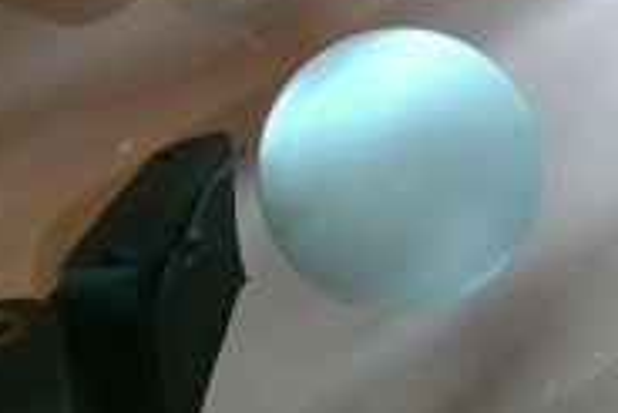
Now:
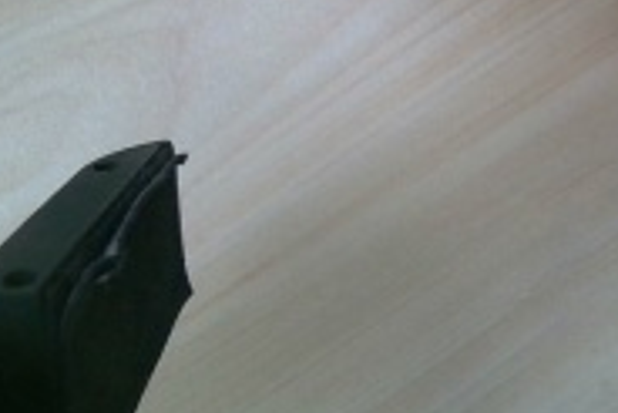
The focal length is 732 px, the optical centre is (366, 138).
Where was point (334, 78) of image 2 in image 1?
out of view
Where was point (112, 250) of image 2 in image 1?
on the gripper
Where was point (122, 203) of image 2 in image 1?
on the gripper
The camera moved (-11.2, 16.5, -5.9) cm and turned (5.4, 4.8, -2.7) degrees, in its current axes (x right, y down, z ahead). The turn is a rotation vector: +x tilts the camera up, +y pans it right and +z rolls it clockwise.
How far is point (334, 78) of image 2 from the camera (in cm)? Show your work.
Same point in image 1: out of view, so can't triangulate
Depth ~ 18.9 cm
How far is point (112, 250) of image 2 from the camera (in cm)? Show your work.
Same point in image 1: it moves with the camera, so can't triangulate
Depth ~ 7.7 cm
